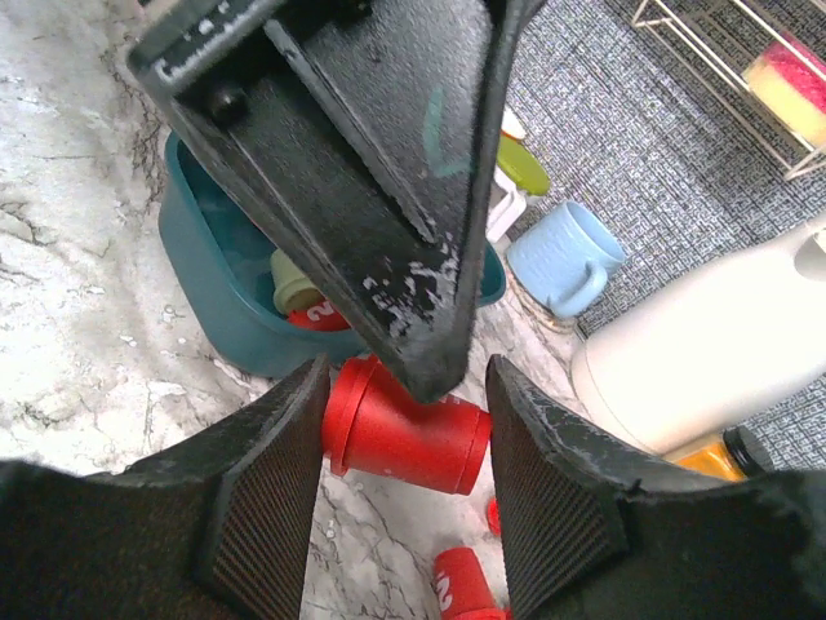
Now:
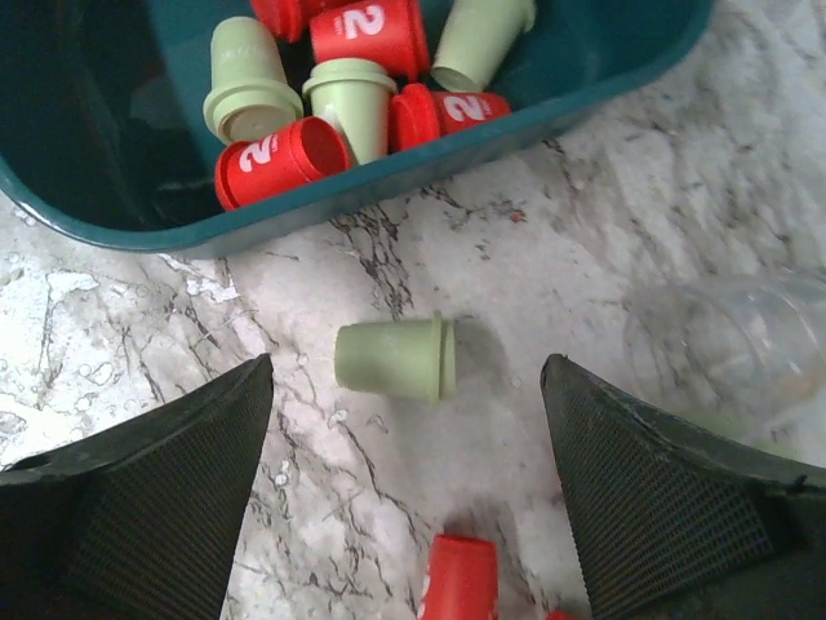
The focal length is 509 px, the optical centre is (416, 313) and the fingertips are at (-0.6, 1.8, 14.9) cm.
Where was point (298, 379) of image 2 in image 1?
[329, 462]
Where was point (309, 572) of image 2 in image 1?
[360, 604]
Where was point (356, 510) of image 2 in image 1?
[381, 553]
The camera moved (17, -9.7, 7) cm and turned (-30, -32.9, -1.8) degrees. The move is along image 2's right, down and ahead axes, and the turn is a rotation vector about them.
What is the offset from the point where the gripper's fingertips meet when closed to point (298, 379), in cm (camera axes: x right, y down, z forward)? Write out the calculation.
In image 1: (329, 462)
Lens distortion: small
With the camera's turn undone = (329, 462) rotated by (30, 32.9, 1.8) degrees = (641, 184)
Shift in x = 641 − 298 = 343 px
Pixels from centre = 641 − 416 = 225 px
Depth = (focal length × move right − pixels from centre × move ahead) / shift = (509 × 17 − 225 × 7) / 343 = (8653 − 1575) / 343 = 7078 / 343 = 20.6 cm
Right of the camera = (x − centre x) × depth / focal length = (298 − 416) × 20.6 / 509 = -4.8 cm
Down from the camera = (y − centre y) × depth / focal length = (379 − 313) × 20.6 / 509 = 2.7 cm
Offset = (right, down, depth) − fingertips = (-4.8, 2.7, 20.6) − (-0.6, 1.8, 14.9) = (-4.2, 0.9, 5.7) cm
Between the fingers? no
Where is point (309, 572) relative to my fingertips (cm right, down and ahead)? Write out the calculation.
In image 1: (360, 604)
Lens distortion: small
With the camera's turn undone = (360, 604) rotated by (30, 32.9, 1.8) degrees = (659, 320)
Shift in x = 659 − 309 = 350 px
Pixels from centre = 659 − 416 = 243 px
Depth = (focal length × move right − pixels from centre × move ahead) / shift = (509 × 17 − 243 × 7) / 350 = (8653 − 1701) / 350 = 6952 / 350 = 19.9 cm
Right of the camera = (x − centre x) × depth / focal length = (309 − 416) × 19.9 / 509 = -4.2 cm
Down from the camera = (y − centre y) × depth / focal length = (572 − 313) × 19.9 / 509 = 10.1 cm
Offset = (right, down, depth) − fingertips = (-4.2, 10.1, 19.9) − (-0.6, 1.8, 14.9) = (-3.6, 8.3, 5.0) cm
Between the fingers? no
